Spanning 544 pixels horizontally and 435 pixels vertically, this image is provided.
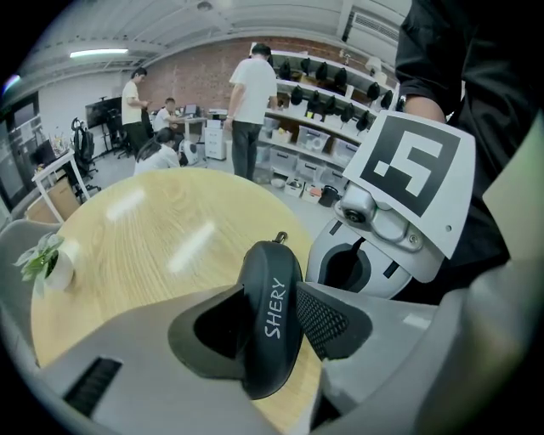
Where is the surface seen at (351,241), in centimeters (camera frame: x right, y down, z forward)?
(7.1, 2.0, 10.4)

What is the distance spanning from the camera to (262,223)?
9.80 inches

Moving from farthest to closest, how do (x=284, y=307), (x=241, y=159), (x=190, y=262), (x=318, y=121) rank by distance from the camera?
(x=318, y=121), (x=241, y=159), (x=190, y=262), (x=284, y=307)

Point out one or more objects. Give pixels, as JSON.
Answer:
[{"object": "black hard-shell glasses case", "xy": [270, 319]}]

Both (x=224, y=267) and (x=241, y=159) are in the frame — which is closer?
(x=224, y=267)

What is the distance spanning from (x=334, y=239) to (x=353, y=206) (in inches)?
1.74

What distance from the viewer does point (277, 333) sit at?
8.2 centimetres

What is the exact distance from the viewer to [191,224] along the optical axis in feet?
0.689

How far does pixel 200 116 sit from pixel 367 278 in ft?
13.288

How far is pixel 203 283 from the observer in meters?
0.148

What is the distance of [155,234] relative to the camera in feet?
0.578

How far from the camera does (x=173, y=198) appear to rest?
0.245 meters

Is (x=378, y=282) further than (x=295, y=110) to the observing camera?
No

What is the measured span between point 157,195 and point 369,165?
37.4 cm

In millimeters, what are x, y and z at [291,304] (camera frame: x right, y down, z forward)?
(19, 84, 113)

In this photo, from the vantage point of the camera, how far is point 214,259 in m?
0.176

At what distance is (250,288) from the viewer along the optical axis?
0.403 feet

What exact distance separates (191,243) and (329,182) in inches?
86.18
